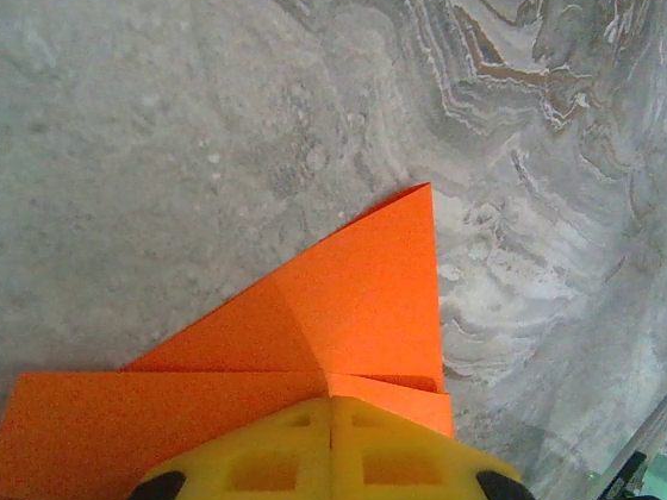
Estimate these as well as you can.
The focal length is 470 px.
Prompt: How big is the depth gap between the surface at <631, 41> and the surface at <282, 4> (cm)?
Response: 8.9

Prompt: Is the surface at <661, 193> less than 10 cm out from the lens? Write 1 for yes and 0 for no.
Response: 0

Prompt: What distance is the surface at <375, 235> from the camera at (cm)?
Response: 8.7

